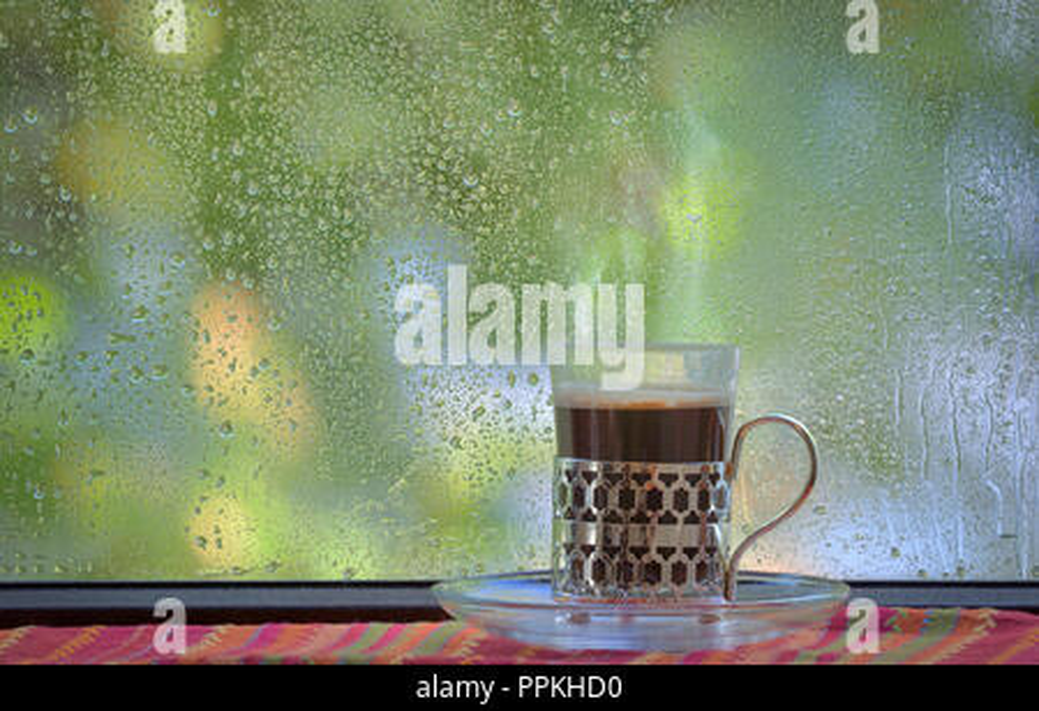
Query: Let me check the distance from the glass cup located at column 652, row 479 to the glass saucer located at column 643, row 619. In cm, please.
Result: Roughly 6 centimetres in a straight line.
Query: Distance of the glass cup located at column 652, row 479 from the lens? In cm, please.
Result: The glass cup located at column 652, row 479 sits about 64 centimetres away.
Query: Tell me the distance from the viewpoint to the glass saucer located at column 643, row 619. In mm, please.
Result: It's about 605 millimetres away.
